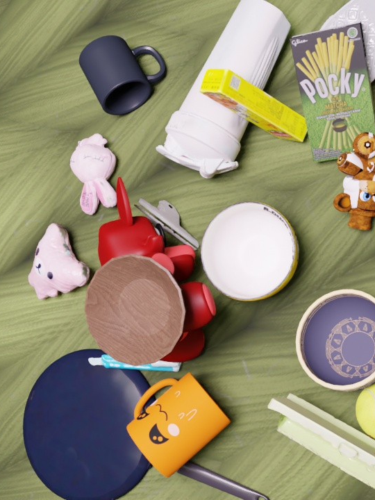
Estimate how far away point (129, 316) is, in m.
0.659
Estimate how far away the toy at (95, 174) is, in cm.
86.4
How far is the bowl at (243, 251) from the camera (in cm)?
77.1
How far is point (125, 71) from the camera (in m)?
0.829
